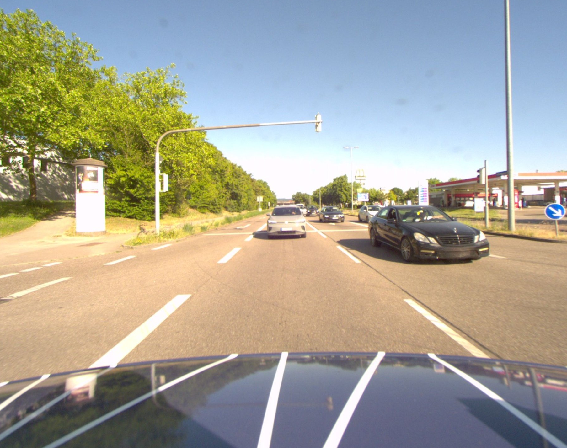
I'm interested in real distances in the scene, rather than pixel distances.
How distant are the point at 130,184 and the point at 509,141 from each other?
22392 mm

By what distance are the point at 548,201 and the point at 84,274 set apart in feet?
264

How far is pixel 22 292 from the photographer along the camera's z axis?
626 cm

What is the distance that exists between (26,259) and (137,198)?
1395 centimetres

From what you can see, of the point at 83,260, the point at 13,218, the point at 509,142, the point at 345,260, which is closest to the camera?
the point at 345,260

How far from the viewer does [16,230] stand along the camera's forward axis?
16695mm

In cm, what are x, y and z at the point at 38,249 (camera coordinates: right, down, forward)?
(-1030, 104, 1213)

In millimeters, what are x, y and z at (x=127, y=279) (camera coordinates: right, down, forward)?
(-3854, 1354, 7183)

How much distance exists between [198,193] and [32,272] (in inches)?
1221

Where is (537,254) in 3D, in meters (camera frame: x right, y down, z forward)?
(7.59, 0.91, 8.56)

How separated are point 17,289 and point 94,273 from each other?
1.64 m

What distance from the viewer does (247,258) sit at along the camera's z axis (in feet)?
31.3

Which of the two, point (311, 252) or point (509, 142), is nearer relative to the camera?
point (311, 252)

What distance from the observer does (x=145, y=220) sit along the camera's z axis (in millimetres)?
22178

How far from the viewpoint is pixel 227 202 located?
176 ft

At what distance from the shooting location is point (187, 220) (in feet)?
94.7

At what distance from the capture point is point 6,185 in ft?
116

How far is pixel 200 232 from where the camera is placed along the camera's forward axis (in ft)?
60.3

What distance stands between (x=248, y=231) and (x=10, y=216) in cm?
1715

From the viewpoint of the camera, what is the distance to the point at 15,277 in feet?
25.4

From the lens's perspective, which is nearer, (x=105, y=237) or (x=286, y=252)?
(x=286, y=252)

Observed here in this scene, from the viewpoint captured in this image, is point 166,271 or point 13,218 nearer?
point 166,271

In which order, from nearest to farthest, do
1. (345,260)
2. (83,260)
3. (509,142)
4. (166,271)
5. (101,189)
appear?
(166,271) < (345,260) < (83,260) < (509,142) < (101,189)
